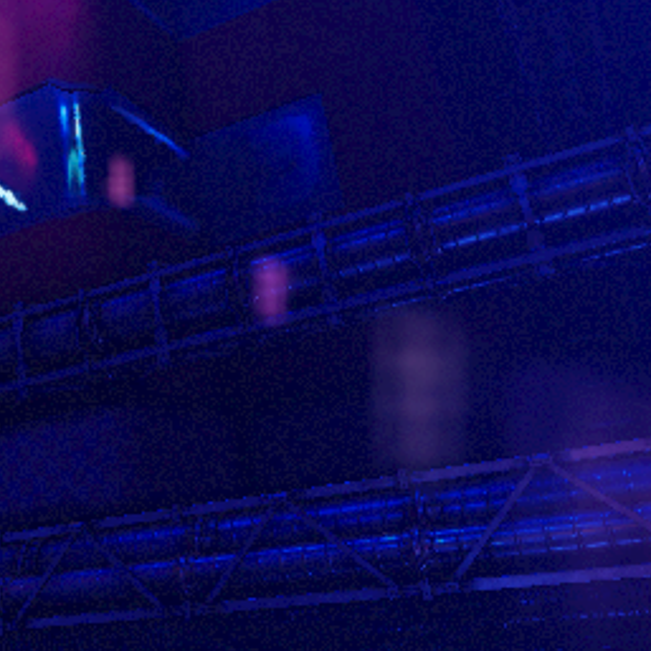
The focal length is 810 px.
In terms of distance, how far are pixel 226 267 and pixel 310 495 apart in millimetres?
7771

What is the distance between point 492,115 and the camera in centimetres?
4327

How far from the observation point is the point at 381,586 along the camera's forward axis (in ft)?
53.9

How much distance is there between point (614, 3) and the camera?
147 ft

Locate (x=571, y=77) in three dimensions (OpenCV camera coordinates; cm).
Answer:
(869, -924, 3065)

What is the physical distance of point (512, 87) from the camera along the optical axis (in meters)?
43.8

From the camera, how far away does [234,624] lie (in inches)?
726

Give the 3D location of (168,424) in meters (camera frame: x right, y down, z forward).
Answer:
(-5.22, 3.07, 26.23)

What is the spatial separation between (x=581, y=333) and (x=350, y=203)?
42.9 ft

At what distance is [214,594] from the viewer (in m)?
17.1

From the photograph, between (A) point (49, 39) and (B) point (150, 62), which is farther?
(B) point (150, 62)

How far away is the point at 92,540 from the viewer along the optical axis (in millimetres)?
18211

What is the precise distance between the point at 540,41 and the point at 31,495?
2261 centimetres

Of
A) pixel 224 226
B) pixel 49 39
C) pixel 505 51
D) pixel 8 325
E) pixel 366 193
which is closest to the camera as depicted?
pixel 8 325

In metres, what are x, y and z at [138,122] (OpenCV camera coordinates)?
(-7.54, -8.16, 30.86)

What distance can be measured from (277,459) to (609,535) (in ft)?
55.4

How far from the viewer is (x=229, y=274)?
22.0 metres

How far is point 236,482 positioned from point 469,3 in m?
36.0

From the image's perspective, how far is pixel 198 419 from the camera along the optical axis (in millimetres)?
28288

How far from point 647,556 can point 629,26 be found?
3557 centimetres

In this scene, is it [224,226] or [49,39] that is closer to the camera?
[49,39]

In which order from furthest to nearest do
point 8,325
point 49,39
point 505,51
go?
point 505,51 > point 49,39 > point 8,325
